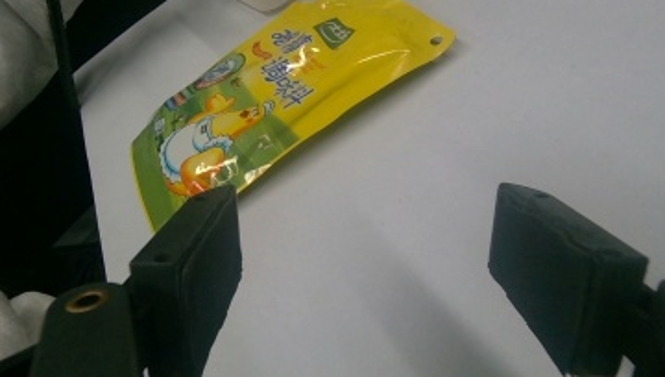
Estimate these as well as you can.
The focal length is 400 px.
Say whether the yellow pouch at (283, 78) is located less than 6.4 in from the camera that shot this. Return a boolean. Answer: false
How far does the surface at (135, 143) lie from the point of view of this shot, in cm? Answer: about 27.3 cm
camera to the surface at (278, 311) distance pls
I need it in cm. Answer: about 17.5 cm
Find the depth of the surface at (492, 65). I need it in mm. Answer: about 205 mm
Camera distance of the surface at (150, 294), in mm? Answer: about 67 mm
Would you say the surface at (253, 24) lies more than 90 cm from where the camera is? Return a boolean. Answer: false
